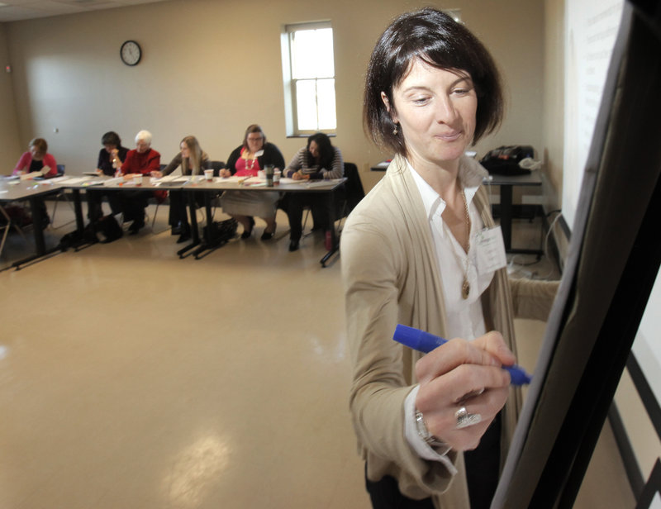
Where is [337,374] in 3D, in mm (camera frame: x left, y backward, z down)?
(-40, -3012, 686)

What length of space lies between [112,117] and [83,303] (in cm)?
517

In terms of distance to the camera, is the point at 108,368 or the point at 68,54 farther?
the point at 68,54

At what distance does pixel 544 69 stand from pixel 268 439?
17.6 ft

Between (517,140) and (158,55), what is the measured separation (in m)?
5.33

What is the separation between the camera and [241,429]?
8.41 ft

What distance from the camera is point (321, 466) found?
2.30 metres

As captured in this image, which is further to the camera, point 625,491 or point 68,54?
point 68,54

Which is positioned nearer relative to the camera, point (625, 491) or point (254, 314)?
point (625, 491)

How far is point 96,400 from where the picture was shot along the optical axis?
2.86m

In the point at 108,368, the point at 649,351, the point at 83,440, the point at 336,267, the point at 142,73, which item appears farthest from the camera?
the point at 142,73

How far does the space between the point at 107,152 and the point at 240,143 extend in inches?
73.7

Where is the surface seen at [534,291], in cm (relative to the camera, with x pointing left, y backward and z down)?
(-41, -107, 7)

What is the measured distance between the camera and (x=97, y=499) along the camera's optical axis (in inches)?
85.1

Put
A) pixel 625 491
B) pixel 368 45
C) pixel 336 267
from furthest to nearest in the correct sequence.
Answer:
pixel 368 45, pixel 336 267, pixel 625 491

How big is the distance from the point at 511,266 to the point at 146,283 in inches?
124

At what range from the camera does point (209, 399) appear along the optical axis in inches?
111

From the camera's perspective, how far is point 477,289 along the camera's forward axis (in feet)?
3.21

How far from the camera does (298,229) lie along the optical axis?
559cm

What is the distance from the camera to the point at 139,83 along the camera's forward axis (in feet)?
26.7

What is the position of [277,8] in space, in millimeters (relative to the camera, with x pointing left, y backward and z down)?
(725, -7184, -3344)

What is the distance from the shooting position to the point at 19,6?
7.67 metres

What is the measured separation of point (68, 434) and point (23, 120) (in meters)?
8.23
